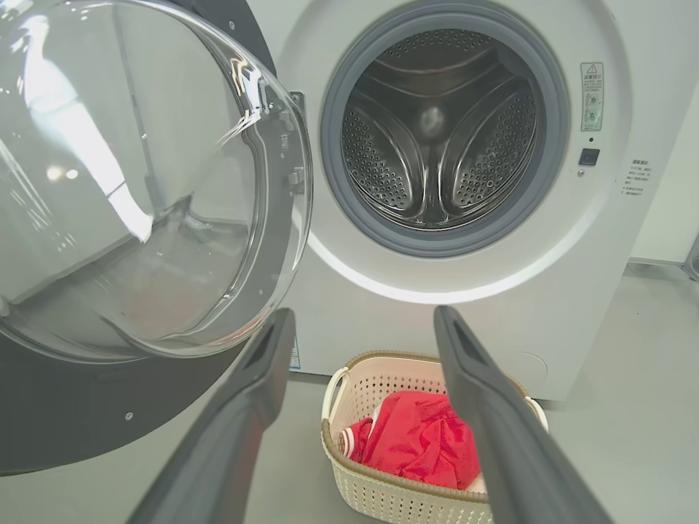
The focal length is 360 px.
<question>From where the camera stands, is the spot at (643, 276) or the spot at (370, 236) closer? Return JSON.</question>
<answer>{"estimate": "spot at (370, 236)"}</answer>
<question>Range to the spot at (395, 292) in cm? Return JSON.</question>
<answer>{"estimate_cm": 62.4}</answer>
<question>distance the spot at (643, 276) and the spot at (627, 149)
In cm, please. Return JSON.</question>
<answer>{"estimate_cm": 93.5}</answer>
<question>Is distance camera to the spot at (627, 149) smaller than 30 cm? Return JSON.</question>
<answer>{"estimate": false}</answer>
<question>Where along the depth axis is the spot at (427, 246), counting from the camera in cm? Return JSON.</question>
<answer>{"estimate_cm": 57.9}</answer>
<question>How far away from the viewer does the spot at (404, 278) sit in cm? Return JSON.</question>
<answer>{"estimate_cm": 60.9}</answer>
<question>Find the real distance, not the image one, between the spot at (111, 461) and the spot at (404, 278). In cm, please. Return JSON.</question>
<answer>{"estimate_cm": 50.6}</answer>
